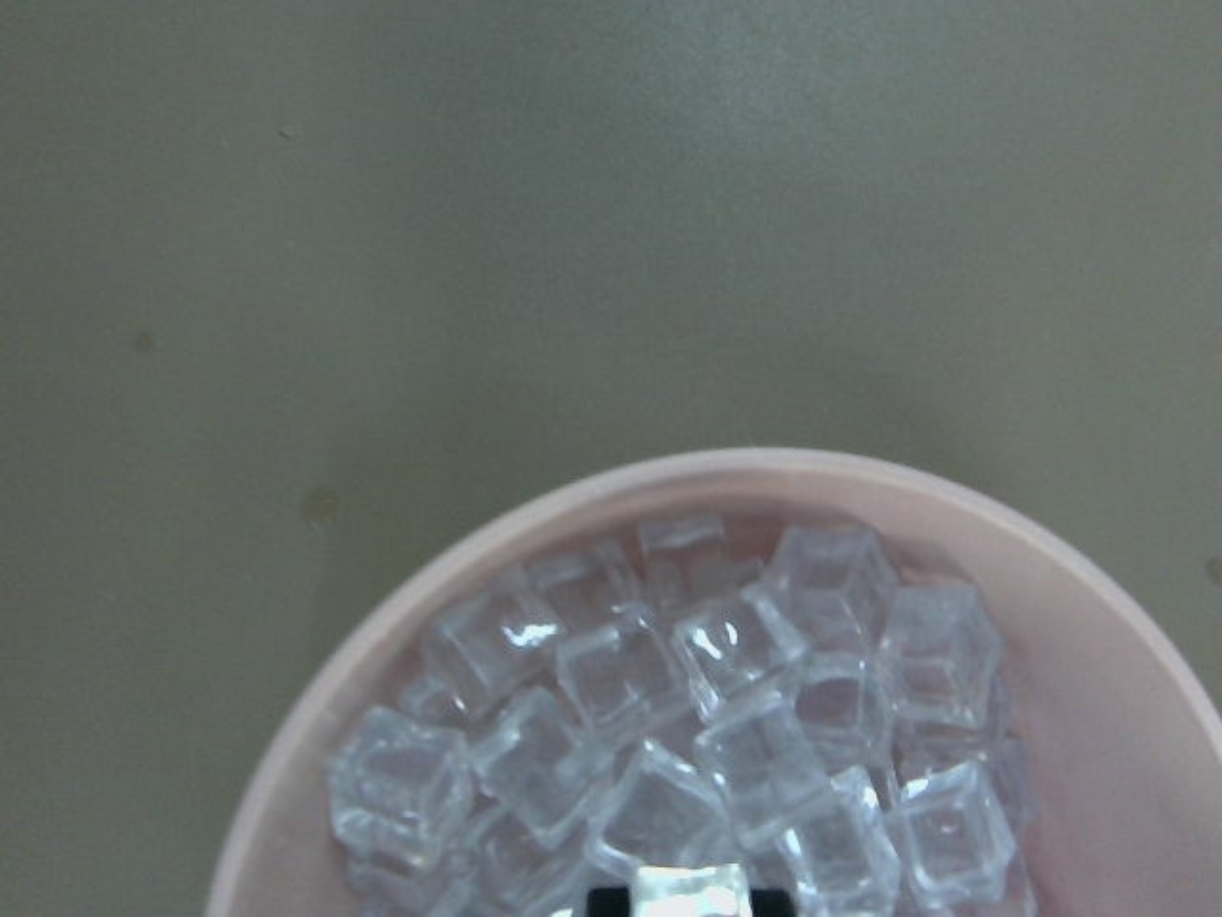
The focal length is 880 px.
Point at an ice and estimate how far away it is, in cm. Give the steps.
Pixel: (401, 782)
Endpoints: (329, 768), (467, 813)
Apparent size = √((467 - 329)² + (813 - 768)²) = 145 px
Actual size ≈ 3.1 cm
Depth = focal length × actual size / apparent size = 880 × 3.1 / 145 = 18.8 cm
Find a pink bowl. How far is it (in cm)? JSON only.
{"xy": [1117, 725], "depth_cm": 18.7}
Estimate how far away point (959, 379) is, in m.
0.269
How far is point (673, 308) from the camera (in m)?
0.260
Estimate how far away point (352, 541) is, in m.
0.250
